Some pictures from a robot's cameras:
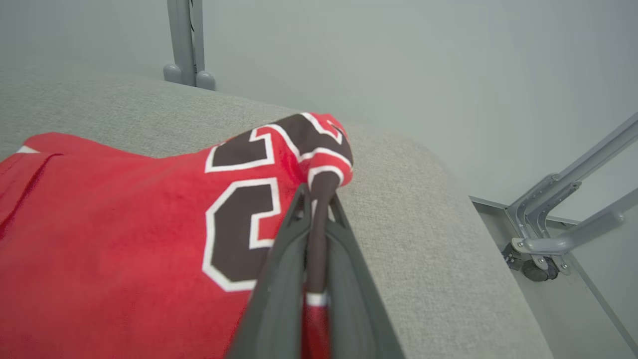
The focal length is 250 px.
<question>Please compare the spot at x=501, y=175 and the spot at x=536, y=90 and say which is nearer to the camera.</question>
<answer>the spot at x=536, y=90</answer>
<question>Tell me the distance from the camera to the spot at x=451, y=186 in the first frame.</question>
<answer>0.258 metres</answer>
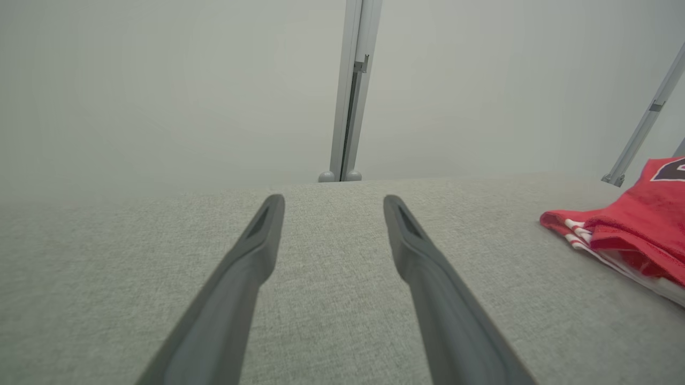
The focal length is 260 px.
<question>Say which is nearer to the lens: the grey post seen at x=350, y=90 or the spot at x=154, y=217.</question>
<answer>the spot at x=154, y=217</answer>
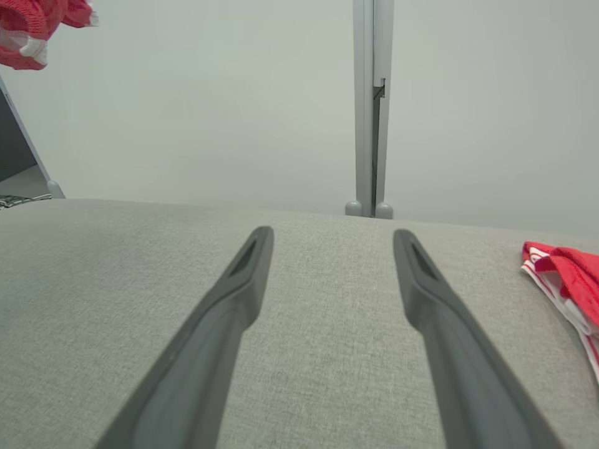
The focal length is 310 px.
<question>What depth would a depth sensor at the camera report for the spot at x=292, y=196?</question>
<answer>0.740 metres</answer>
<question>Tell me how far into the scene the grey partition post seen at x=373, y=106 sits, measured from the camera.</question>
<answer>0.584 metres</answer>
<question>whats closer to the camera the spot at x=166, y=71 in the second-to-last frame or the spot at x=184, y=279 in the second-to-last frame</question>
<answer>the spot at x=184, y=279 in the second-to-last frame</answer>
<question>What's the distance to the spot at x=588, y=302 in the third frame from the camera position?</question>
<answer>0.193 metres</answer>
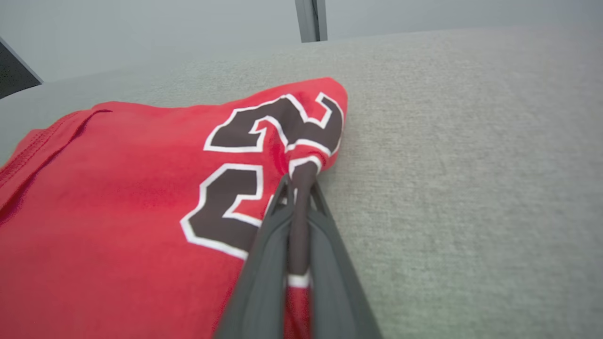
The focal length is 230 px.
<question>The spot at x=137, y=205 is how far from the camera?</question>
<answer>0.110 metres</answer>
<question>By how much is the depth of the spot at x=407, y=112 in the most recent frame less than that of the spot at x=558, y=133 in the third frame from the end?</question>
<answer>0.641 metres</answer>
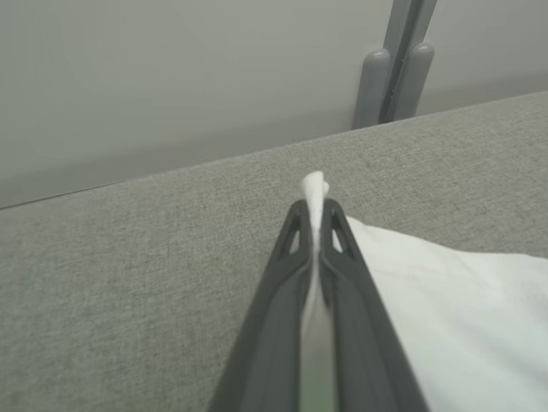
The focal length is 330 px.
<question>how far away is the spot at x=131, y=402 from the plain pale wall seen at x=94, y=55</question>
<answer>0.291 metres</answer>
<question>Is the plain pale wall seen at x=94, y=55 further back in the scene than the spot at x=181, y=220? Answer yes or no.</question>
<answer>yes</answer>
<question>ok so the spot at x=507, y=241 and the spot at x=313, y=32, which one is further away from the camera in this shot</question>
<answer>the spot at x=313, y=32</answer>
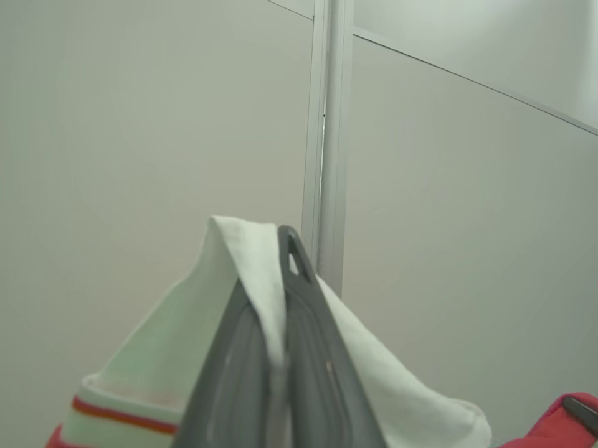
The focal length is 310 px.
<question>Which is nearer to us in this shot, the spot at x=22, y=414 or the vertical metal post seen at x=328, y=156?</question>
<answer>the spot at x=22, y=414</answer>
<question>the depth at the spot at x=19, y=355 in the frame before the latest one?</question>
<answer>0.130 metres</answer>
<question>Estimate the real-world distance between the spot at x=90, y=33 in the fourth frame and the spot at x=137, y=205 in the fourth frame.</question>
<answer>0.818 metres</answer>
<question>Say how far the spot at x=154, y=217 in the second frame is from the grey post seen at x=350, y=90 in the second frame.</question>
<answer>0.442 metres</answer>
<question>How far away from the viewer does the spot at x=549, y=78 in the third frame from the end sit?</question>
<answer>0.155 metres</answer>
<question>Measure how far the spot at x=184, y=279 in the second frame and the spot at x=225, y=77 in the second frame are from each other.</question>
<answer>0.417 metres</answer>
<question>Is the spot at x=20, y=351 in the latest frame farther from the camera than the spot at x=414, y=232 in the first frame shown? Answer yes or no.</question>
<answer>yes</answer>
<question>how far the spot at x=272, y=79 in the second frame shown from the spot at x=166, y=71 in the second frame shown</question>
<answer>0.179 metres</answer>
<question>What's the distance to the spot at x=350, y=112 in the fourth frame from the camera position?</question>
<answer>0.156 metres</answer>
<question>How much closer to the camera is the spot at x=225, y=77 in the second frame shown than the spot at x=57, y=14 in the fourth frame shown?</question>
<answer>0.114 metres</answer>
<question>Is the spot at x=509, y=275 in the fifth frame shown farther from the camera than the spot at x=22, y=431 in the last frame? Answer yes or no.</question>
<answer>no</answer>
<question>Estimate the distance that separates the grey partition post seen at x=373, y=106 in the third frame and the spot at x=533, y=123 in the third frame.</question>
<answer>0.289 metres</answer>
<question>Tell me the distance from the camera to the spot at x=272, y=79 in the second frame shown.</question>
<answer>0.496 metres</answer>
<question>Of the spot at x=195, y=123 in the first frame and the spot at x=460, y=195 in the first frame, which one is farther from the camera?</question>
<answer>the spot at x=460, y=195 in the first frame</answer>
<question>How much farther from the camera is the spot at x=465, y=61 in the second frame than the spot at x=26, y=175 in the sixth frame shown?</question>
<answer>0.285 metres</answer>
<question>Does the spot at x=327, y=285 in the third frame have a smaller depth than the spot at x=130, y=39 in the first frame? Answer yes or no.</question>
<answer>yes</answer>
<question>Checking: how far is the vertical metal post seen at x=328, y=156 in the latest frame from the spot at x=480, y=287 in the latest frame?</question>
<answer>0.356 metres</answer>
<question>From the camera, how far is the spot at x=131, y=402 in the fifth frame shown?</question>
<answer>0.116 metres</answer>
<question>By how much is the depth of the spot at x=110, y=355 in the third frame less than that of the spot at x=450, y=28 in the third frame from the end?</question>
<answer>0.229 metres</answer>
